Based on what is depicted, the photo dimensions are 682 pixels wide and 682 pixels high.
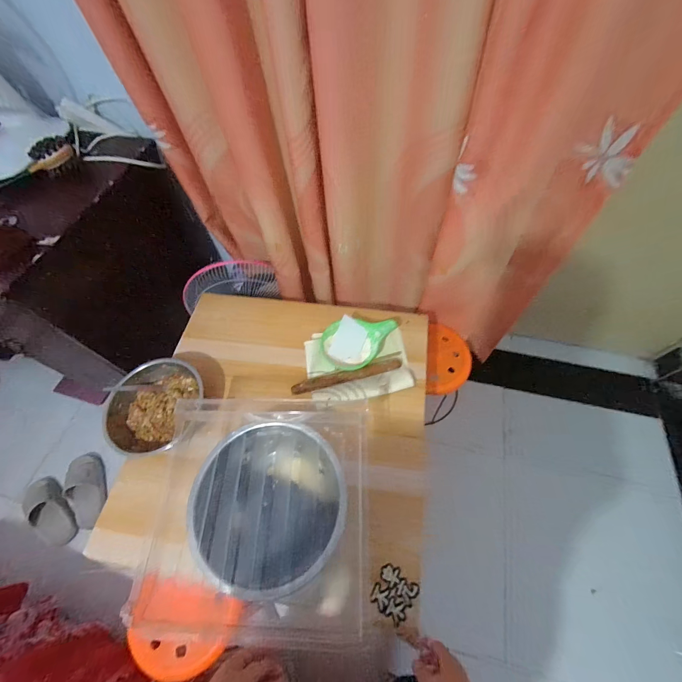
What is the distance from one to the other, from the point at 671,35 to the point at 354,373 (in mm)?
759

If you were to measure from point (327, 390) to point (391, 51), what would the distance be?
68.7 cm

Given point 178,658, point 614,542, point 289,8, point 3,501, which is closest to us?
point 289,8

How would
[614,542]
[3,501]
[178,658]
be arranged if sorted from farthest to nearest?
[3,501], [614,542], [178,658]

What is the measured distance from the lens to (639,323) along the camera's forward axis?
134.7 centimetres

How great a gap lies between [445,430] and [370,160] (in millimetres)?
1110

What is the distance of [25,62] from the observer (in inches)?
32.28

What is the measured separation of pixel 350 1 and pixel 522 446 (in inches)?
56.78

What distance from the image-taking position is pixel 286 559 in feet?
1.735

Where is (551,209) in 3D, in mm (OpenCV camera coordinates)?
(543, -341, 801)

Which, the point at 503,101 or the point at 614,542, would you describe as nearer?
the point at 503,101

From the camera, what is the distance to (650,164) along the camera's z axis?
3.634ft

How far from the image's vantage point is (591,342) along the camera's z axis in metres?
1.562

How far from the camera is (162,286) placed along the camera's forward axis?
975 mm

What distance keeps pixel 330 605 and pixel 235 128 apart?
960 millimetres

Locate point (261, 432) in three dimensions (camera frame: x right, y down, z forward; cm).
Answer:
(-16.3, 18.8, 63.7)

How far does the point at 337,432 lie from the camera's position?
2.059 ft

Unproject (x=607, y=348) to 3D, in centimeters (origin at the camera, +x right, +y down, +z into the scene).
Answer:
(130.1, 3.7, 151.3)

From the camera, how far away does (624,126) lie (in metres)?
0.564

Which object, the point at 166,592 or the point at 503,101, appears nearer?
the point at 503,101

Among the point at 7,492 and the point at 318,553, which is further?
the point at 7,492

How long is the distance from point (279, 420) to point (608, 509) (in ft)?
4.198

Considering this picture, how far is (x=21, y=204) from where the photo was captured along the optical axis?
0.781 meters
